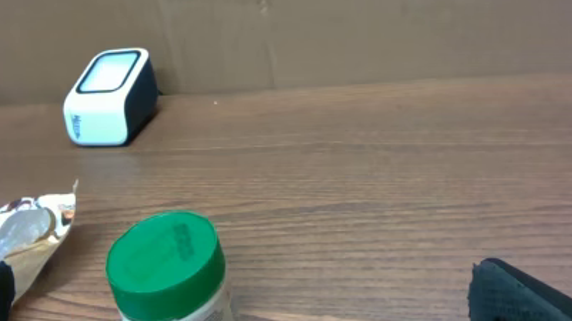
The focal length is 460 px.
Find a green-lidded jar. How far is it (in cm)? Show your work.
Location: (166, 257)
Edge pixels: (120, 309), (228, 282)
Span in the image = √((228 − 120)² + (309 − 282)²) = 111 px
True span ≈ 6.0 cm
Depth = focal length × true span / span in the image = 460 × 6.0 / 111 = 24.9 cm
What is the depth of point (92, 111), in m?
0.564
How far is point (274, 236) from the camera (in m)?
0.382
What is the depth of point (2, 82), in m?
0.788
